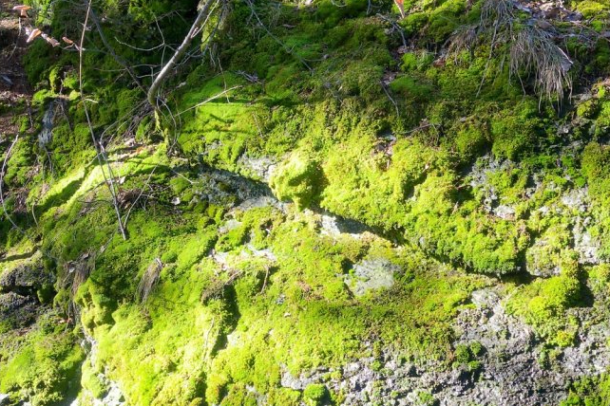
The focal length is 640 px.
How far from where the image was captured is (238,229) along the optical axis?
14.3 feet

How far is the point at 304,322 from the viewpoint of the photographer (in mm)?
3660

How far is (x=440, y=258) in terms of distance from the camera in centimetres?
377

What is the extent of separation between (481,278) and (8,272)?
3587 mm

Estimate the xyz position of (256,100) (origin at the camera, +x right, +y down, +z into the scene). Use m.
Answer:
(-0.36, -0.77, 4.86)

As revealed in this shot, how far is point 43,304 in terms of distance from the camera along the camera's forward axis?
15.9ft

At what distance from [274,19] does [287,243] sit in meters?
2.20

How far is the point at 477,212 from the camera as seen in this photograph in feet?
12.2

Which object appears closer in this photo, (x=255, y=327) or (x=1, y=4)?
(x=255, y=327)

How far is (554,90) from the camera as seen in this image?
160 inches

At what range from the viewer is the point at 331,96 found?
4.57 meters

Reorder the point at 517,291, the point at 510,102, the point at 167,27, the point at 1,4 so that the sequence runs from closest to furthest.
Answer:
the point at 517,291
the point at 510,102
the point at 167,27
the point at 1,4

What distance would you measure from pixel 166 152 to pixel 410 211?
214 cm

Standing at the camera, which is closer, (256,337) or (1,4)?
(256,337)

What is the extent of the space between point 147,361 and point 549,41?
129 inches

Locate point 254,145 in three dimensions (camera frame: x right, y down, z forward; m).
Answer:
(-0.36, -0.40, 4.58)

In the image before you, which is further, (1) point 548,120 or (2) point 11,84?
(2) point 11,84

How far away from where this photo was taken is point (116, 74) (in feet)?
19.3

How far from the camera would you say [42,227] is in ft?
16.8

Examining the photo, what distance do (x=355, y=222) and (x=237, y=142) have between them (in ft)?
3.73

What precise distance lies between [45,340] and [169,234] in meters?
1.15

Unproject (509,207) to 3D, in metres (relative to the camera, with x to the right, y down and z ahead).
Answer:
(1.21, 0.03, 3.71)

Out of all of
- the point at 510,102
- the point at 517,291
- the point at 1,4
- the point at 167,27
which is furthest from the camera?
the point at 1,4
